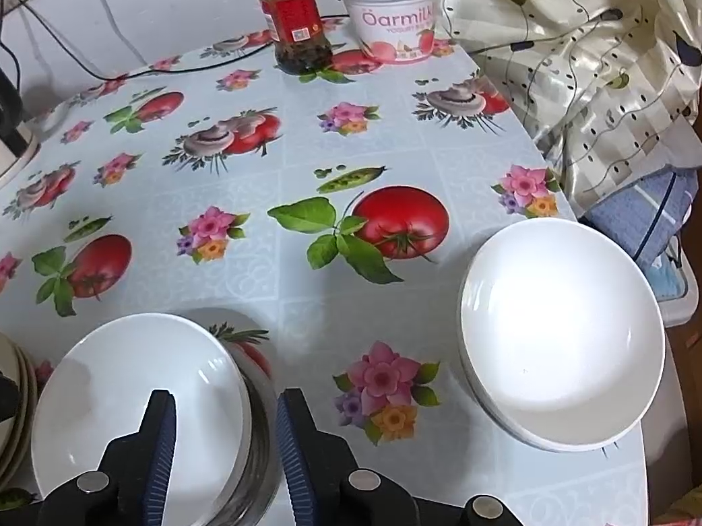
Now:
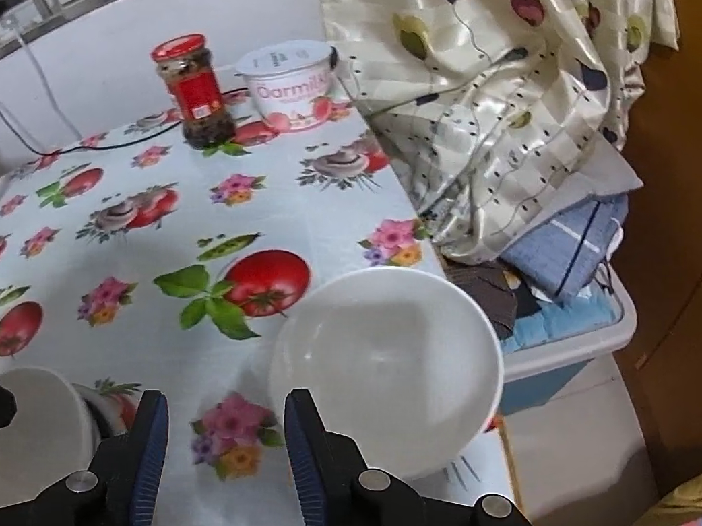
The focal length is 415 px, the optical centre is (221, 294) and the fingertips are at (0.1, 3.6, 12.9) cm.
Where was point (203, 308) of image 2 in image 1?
[334, 245]
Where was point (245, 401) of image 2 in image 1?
[395, 353]
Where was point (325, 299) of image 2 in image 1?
[503, 247]
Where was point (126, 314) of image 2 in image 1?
[239, 249]
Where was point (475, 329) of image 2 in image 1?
[637, 292]
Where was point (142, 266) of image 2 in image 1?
[251, 195]
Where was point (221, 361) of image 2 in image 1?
[362, 306]
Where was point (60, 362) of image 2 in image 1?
[161, 303]
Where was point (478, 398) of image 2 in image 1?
[638, 363]
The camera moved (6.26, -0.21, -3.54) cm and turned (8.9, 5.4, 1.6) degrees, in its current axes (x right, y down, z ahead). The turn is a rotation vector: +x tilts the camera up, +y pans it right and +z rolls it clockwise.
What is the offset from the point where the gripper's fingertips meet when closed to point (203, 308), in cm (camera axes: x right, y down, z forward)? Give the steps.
Match in image 1: (334, 245)
Lens distortion: small
With the camera's turn undone = (334, 245) rotated by (-8.9, -5.4, -1.6) degrees = (292, 308)
Parallax in x = 292 - 203 = 89 px
Pixels from centre = 292 - 221 = 71 px
Depth = (focal length * move right - pixels from centre * move ahead) / parallax = (415 * 6.26 - 71 * (-3.54)) / 89 = (2597.9 - (-251.34)) / 89 = 2849.24 / 89 = 32.0 cm
Right of the camera = (x - centre x) * depth / focal length = (203 - 221) * 32.0 / 415 = -1.4 cm
Down from the camera = (y - centre y) * depth / focal length = (308 - 294) * 32.0 / 415 = 1.1 cm
Offset = (right, down, depth) - fingertips = (-1.4, 1.1, 32.0) - (0.1, 3.6, 12.9) = (-1.5, -2.5, 19.1) cm
Between the fingers? no
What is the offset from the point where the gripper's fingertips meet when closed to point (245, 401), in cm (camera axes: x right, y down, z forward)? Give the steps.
Match in image 1: (395, 353)
Lens distortion: too large to triangulate
Depth by eye ≈ 25.2 cm
Right of the camera = (x - centre x) * depth / focal length = (245 - 221) * 25.2 / 415 = 1.5 cm
Down from the camera = (y - centre y) * depth / focal length = (401 - 294) * 25.2 / 415 = 6.5 cm
Offset = (right, down, depth) - fingertips = (1.5, 6.5, 25.2) - (0.1, 3.6, 12.9) = (1.4, 2.9, 12.3) cm
Between the fingers? no
